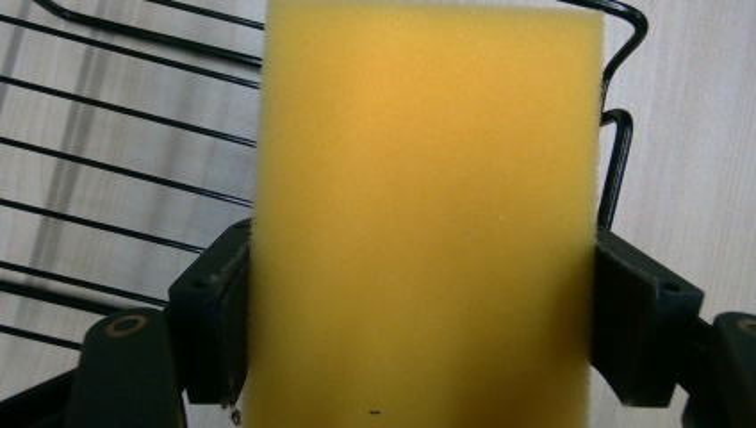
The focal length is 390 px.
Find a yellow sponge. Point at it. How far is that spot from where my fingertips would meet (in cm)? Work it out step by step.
Where the fingertips would meet: pixel (411, 239), depth ≈ 11.4 cm
Yellow sponge: pixel (427, 191), depth ≈ 6.9 cm
Forward = object depth - fingertip depth = 6.9 - 11.4 = -4.5 cm
Right of the fingertips ≈ -0.1 cm
Down from the fingertips ≈ -1.1 cm
Distance = √(forward² + right² + down²) = √((-4.5)² + (-0.1)² + (-1.1)²) = 4.6 cm
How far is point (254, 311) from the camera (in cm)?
7.6
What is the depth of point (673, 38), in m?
0.160
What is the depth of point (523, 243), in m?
0.071
